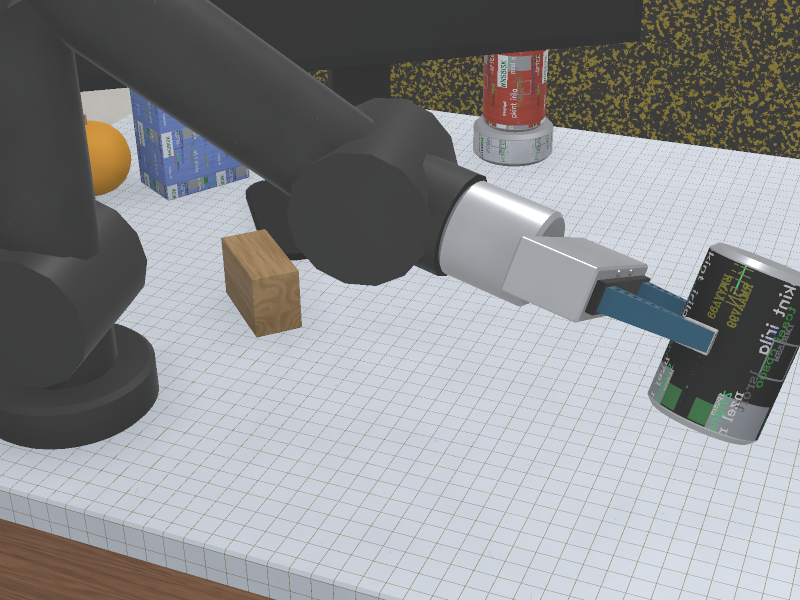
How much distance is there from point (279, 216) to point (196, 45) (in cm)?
41.2

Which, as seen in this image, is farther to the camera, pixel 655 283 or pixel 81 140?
pixel 655 283

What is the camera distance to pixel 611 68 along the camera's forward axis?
1.417 m

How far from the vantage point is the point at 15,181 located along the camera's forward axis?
31.30 inches

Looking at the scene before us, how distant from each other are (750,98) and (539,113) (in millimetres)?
257

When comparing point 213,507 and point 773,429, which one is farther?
point 773,429

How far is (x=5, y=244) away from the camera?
0.820m

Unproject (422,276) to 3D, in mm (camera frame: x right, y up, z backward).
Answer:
(20, 21, -1088)

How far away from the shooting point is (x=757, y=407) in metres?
0.756

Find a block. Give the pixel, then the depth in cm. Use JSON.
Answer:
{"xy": [262, 282], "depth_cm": 97.8}

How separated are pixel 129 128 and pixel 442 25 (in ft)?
1.486

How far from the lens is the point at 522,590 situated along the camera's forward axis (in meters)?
0.736

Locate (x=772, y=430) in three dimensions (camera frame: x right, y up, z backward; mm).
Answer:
(264, -92, -877)

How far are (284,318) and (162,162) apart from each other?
299 millimetres

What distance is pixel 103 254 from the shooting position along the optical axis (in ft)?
2.821

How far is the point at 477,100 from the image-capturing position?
150.2 cm

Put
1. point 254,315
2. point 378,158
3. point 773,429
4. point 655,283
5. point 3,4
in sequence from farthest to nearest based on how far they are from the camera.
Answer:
point 655,283 > point 254,315 > point 773,429 > point 378,158 > point 3,4

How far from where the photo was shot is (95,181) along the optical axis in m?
1.215
